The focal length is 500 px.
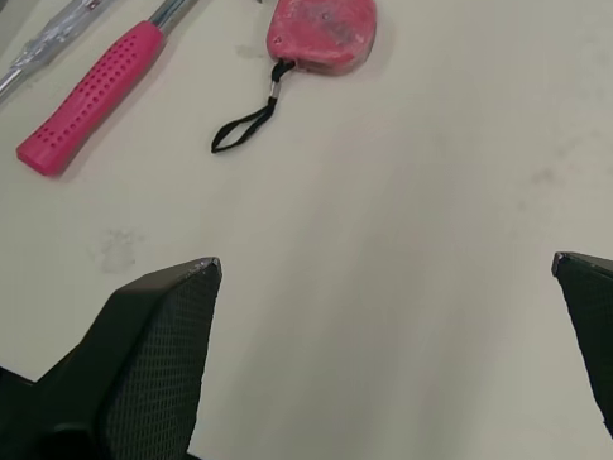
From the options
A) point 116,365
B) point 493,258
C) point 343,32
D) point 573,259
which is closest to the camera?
point 116,365

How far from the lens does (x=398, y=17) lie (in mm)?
296

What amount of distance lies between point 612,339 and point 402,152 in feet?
0.66

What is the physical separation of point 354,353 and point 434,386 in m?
0.04

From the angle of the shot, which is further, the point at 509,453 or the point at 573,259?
the point at 509,453

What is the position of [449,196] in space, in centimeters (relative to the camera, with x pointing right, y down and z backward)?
(7.6, -1.8, -25.9)

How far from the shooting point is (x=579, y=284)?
0.288ft

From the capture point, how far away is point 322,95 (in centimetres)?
28.3

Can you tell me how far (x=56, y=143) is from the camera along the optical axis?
0.27m

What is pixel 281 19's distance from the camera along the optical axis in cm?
28.2

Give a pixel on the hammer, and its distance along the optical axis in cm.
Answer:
(123, 60), 28.5 cm

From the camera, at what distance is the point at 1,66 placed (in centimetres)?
30.6

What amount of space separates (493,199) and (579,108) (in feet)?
0.26

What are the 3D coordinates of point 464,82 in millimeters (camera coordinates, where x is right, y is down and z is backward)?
(92, -85, -279)

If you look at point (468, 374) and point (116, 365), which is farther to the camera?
point (468, 374)

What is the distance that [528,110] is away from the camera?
0.27 meters

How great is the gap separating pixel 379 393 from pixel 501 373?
0.192 ft

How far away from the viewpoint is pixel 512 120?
0.884 feet
